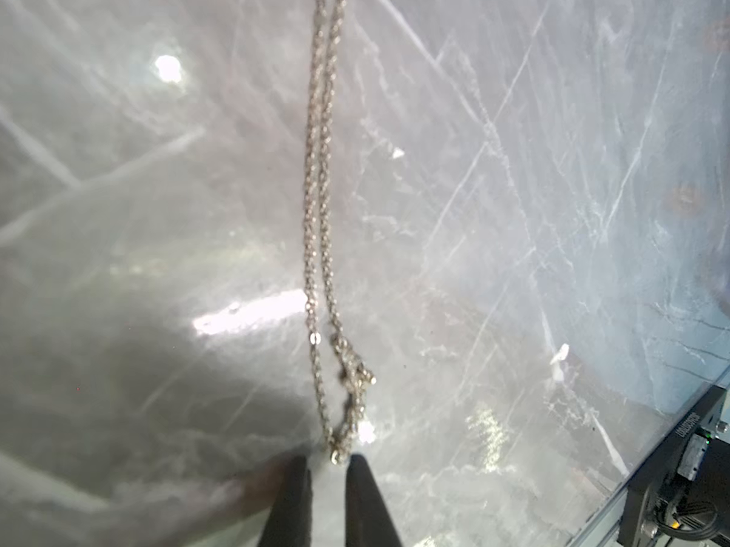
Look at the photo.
- distance the surface at (476,10) and the surface at (153,367)
- About 10.3 cm.
- Distance from the surface at (705,76) to the surface at (159,483)?
- ~28.2 cm
- Need depth of the surface at (159,483) from the camera.
- It's 7.5 cm away.
- Need depth of the surface at (611,401) from the camera.
- The camera is 23.9 cm from the surface at (611,401).
- Find the distance between the surface at (200,171) and the camera.
- Roughly 6.6 cm from the viewpoint.
- please estimate depth for the surface at (153,367)
- 6.9 cm from the camera.
- Give me the depth of the surface at (334,265).
- Somewhere near 9.0 cm.
